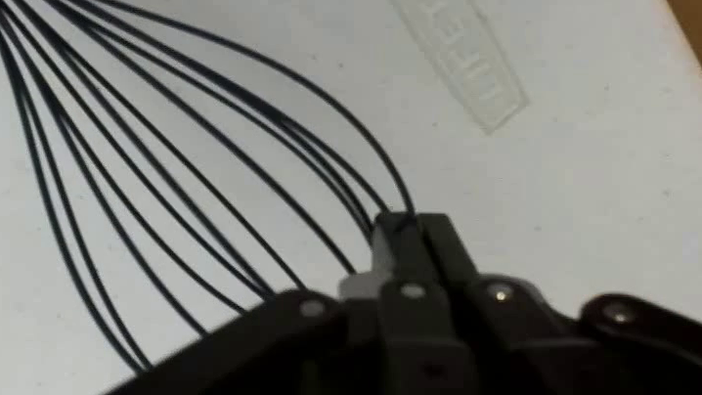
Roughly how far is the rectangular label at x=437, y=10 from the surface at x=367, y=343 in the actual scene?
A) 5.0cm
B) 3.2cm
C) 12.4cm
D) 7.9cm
C
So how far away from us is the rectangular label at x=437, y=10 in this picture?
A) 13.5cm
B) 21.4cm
B
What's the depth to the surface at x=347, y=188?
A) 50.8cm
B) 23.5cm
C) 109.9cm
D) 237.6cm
B
